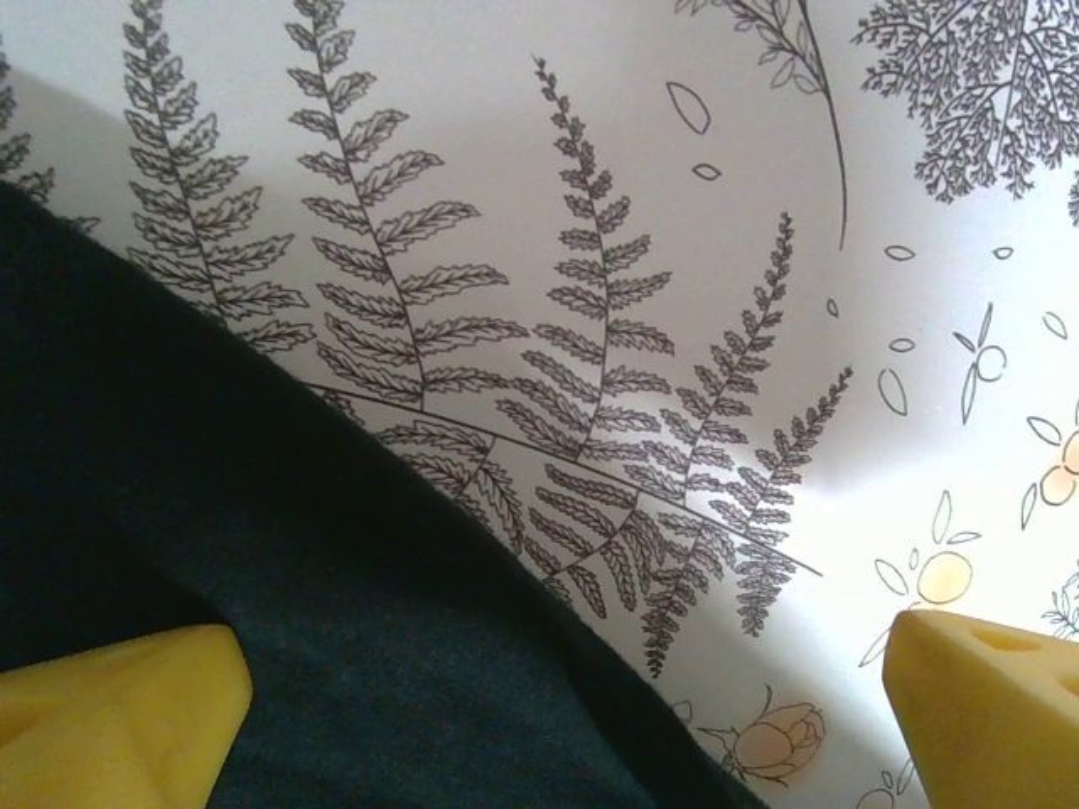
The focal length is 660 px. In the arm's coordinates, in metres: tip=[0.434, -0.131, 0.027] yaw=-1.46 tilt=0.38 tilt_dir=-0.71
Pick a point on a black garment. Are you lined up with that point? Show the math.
Black garment: pixel (181, 487)
Where the gripper would land: (541, 616)
Error right in the picture: about -0.047 m
Error up in the picture: about 0.025 m
Picture right, in the arm's axes = (cos(yaw), sin(yaw)) = (cos(-1.46), sin(-1.46)) = (0.111, -0.994)
Picture up, in the arm's axes = (-sin(yaw), cos(yaw)) = (0.994, 0.111)
Move = error right * picture right + error up * picture up = -0.047 * (0.111, -0.994) + 0.025 * (0.994, 0.111) = (0.020, 0.049) m
Target = tip + move = (0.434, -0.131) + (0.020, 0.049) = (0.454, -0.082) m
Length of the move = sqrt(0.020^2 + 0.049^2) = 0.053 m
Lined up (within 0.02 m)? 0.053 >= 0.02, so no
